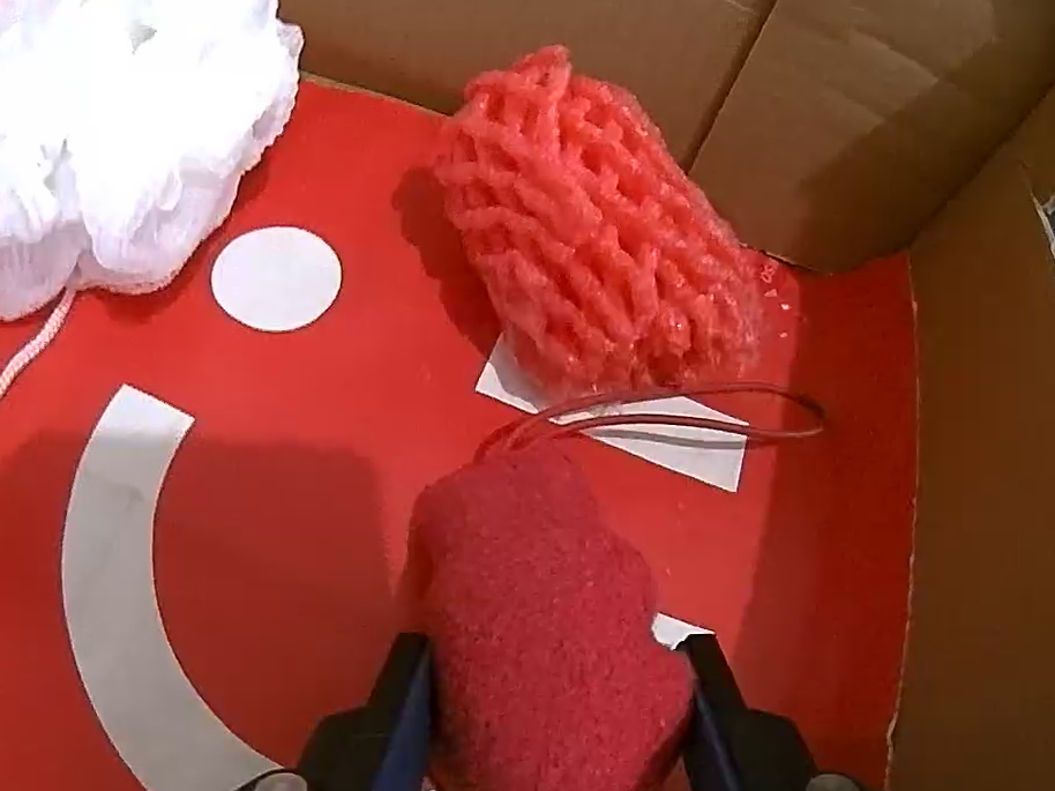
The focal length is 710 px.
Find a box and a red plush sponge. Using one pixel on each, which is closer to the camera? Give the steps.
Box: pixel (860, 15), depth: about 12.7 cm
Red plush sponge: pixel (559, 729), depth: about 9.6 cm
Comparison: 9.6 < 12.7
Answer: red plush sponge
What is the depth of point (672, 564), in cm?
15.0
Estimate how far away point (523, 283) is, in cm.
13.5
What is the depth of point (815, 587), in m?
0.15
